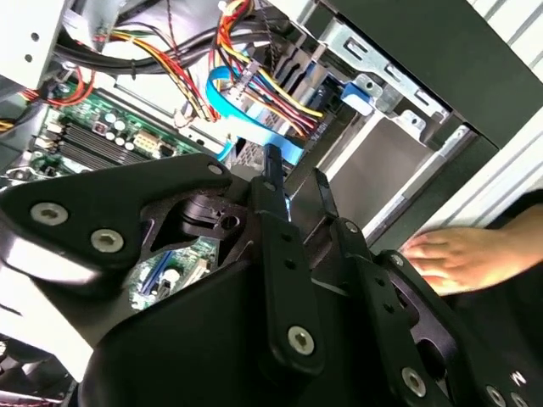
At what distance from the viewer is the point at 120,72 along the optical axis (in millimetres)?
244

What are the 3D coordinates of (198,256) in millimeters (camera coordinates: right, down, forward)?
(-86, 66, 404)

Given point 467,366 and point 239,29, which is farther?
point 239,29

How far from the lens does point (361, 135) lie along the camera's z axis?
0.194 metres

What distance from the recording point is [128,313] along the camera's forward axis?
69 mm

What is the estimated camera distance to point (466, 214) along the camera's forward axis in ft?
1.455

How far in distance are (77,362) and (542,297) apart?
671mm

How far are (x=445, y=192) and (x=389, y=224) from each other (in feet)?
0.124

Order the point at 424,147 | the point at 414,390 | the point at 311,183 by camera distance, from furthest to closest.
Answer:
the point at 424,147, the point at 311,183, the point at 414,390

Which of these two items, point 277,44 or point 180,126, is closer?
point 277,44

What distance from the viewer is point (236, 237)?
11.4cm

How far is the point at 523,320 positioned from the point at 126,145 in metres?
0.639

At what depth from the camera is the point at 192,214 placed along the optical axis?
105 millimetres

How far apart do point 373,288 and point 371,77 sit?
4.82 inches

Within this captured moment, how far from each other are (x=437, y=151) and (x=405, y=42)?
0.066 m

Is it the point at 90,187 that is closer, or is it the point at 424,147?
the point at 90,187

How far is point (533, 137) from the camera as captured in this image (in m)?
0.390

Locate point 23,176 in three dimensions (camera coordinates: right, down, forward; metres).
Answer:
(-0.227, -0.023, 0.305)

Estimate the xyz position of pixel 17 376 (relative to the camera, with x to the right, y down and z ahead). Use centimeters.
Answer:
(-22.7, 15.7, 29.8)

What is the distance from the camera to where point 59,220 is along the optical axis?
6.6cm

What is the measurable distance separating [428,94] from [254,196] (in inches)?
4.64

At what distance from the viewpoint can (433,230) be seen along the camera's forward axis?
0.450 m

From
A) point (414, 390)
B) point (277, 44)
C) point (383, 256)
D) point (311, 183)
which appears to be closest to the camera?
point (414, 390)
